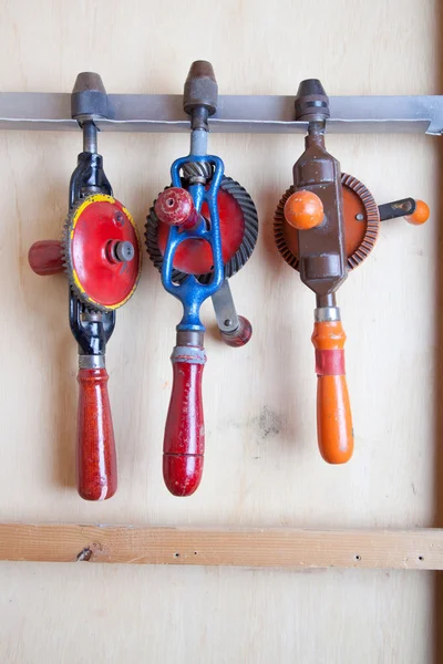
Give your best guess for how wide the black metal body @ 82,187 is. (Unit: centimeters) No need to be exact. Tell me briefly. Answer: The black metal body @ 82,187 is approximately 3 centimeters in width.
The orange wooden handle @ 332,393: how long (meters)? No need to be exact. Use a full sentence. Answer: A ruler laid along the orange wooden handle @ 332,393 would read about 0.10 meters.
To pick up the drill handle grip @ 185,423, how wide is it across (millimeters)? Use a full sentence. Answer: To grasp the drill handle grip @ 185,423, the gripper must open about 25 millimeters.
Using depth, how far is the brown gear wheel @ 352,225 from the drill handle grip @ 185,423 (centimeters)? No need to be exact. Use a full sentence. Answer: The real-world distance between the brown gear wheel @ 352,225 and the drill handle grip @ 185,423 is approximately 19 centimeters.
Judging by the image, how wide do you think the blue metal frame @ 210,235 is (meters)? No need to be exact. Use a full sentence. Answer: A grasp on the blue metal frame @ 210,235 requires a jaw opening of about 0.04 meters.
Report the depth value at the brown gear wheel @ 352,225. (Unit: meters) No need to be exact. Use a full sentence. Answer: The z-distance from the camera to the brown gear wheel @ 352,225 is 0.64 meters.
